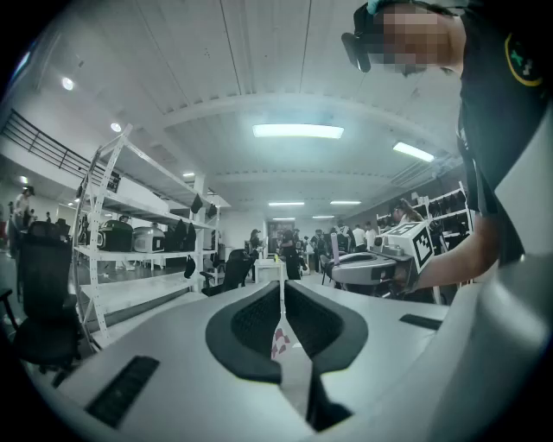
[INFO] the point at (x=327, y=227) vs the point at (x=226, y=275) farther: The point at (x=327, y=227).
[INFO] the point at (x=182, y=116) or the point at (x=301, y=166) farther away: The point at (x=301, y=166).
[INFO] the point at (x=244, y=271) camera range: 1.71 m.
[INFO] distance camera to the point at (x=183, y=233): 1.30 m.
[INFO] viewer distance to the point at (x=199, y=269): 2.24 m.
